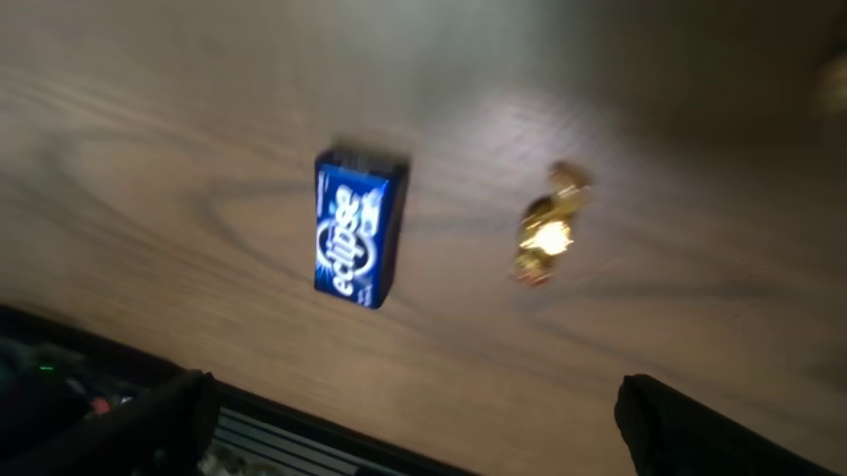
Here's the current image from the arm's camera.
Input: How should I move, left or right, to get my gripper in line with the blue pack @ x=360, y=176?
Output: Left
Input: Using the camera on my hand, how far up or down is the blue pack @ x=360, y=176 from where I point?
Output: 0.9 cm up
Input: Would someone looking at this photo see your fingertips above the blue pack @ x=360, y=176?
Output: No
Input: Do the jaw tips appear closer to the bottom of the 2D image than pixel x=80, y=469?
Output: No
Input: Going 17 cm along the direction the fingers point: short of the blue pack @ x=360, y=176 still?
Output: No
